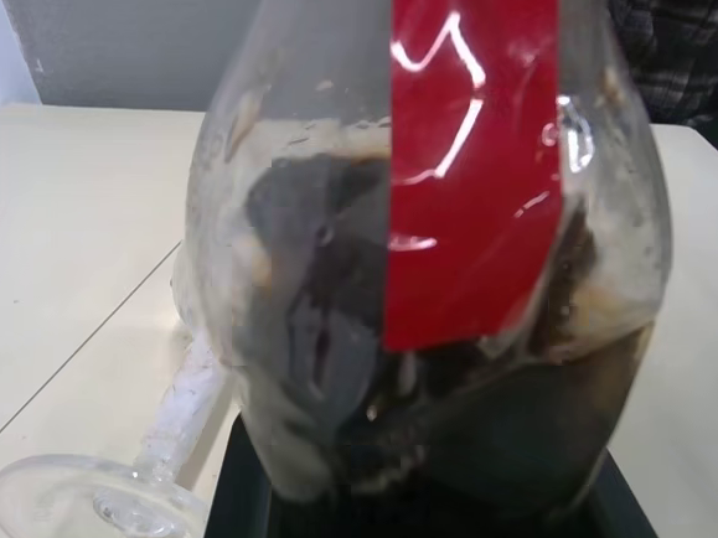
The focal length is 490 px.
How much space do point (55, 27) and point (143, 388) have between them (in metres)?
0.62

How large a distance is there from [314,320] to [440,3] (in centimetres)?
5.0

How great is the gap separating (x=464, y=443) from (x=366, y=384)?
17 mm

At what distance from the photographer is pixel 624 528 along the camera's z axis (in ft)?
0.21

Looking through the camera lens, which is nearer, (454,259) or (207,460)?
(454,259)

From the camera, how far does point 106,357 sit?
0.812 feet

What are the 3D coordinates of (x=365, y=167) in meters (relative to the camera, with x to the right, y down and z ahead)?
(0.001, -0.016, 0.078)

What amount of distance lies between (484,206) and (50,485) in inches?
7.64

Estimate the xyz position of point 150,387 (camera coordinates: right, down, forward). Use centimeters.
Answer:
(-9.9, 5.6, 23.0)

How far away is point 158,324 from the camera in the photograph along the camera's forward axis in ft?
0.89

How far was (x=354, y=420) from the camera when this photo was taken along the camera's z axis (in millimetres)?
66

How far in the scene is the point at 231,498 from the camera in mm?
69

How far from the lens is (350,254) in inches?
2.77

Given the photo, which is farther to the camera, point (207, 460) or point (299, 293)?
point (207, 460)

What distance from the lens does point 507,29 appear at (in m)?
0.07

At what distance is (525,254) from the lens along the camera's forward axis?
0.229 ft

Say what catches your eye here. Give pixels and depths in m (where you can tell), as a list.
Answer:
- slanting stem (190, 397)
- red label strip (468, 167): 0.070 m

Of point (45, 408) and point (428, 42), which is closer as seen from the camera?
point (428, 42)
